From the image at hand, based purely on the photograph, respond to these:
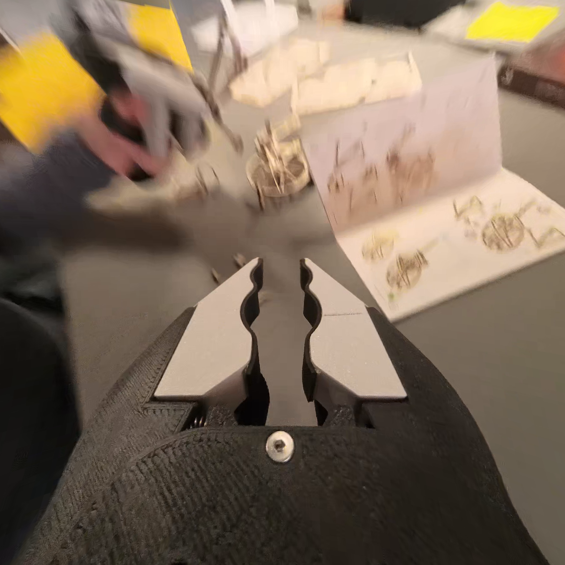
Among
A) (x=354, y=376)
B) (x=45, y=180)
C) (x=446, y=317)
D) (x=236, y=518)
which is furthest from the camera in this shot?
(x=45, y=180)

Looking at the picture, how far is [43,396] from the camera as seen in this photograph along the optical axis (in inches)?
9.28

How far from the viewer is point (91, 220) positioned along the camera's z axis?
30.4cm

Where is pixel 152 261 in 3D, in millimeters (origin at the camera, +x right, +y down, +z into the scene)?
(-136, -22, 248)

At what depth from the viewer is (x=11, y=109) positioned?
12.22 inches

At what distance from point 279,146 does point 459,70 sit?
167mm

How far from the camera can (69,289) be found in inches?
9.94

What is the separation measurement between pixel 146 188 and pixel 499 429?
40.6 cm

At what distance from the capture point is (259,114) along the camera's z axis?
13.44 inches

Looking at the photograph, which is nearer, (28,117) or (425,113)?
(425,113)

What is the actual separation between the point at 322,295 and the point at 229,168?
25.9 centimetres

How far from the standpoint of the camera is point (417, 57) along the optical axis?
1.068 feet

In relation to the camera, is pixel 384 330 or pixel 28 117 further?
pixel 28 117

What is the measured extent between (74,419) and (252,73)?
552 millimetres

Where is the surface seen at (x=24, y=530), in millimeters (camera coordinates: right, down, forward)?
(-222, 213, 204)

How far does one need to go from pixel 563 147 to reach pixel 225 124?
0.376 m

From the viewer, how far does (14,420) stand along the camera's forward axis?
8.24 inches

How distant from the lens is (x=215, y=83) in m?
0.419

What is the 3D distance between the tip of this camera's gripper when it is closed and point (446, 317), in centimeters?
12.2

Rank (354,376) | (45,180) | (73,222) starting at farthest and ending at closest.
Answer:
(73,222) > (45,180) > (354,376)

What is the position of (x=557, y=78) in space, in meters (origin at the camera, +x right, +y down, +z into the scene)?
(0.262, -0.194, 0.226)

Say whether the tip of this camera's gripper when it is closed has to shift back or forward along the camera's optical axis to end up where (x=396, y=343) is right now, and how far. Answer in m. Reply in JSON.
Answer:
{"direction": "back", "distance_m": 0.074}

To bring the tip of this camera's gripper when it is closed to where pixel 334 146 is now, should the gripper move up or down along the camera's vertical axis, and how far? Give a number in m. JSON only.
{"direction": "up", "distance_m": 0.099}

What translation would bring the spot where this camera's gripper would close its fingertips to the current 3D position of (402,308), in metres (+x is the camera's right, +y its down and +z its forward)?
(0.088, 0.033, 0.020)

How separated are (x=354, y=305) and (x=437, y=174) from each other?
0.612 feet

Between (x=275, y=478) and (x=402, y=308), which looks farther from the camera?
(x=402, y=308)

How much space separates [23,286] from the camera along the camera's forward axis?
33.5 cm
